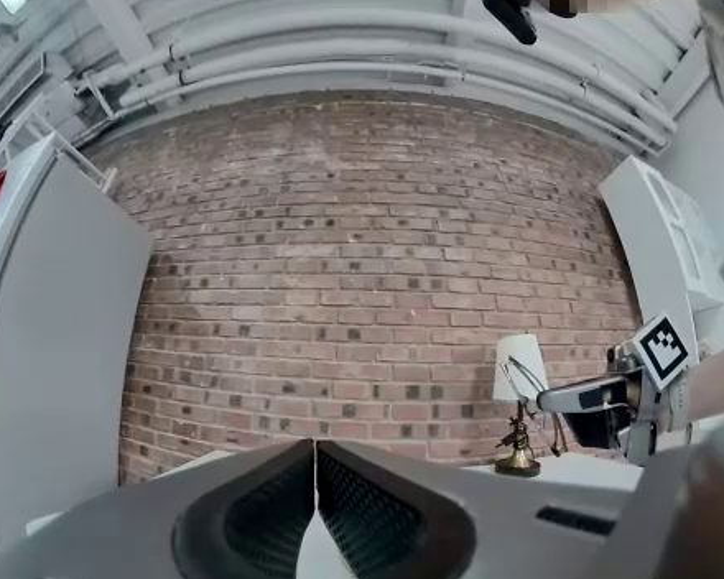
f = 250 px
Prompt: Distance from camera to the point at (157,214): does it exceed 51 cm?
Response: yes

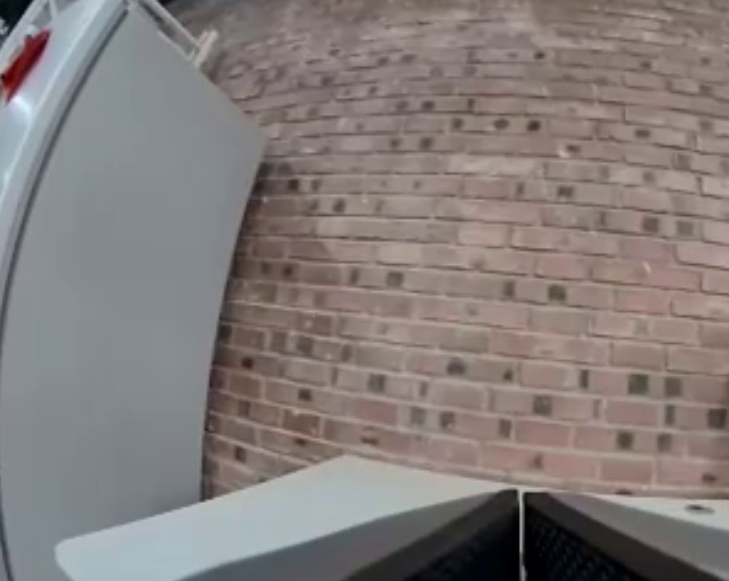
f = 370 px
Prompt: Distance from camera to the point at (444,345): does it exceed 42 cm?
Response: yes

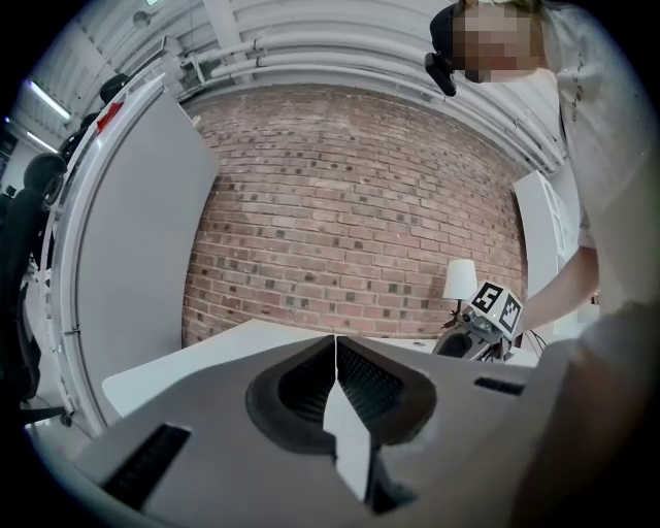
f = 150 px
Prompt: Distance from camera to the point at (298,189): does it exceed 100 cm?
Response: no

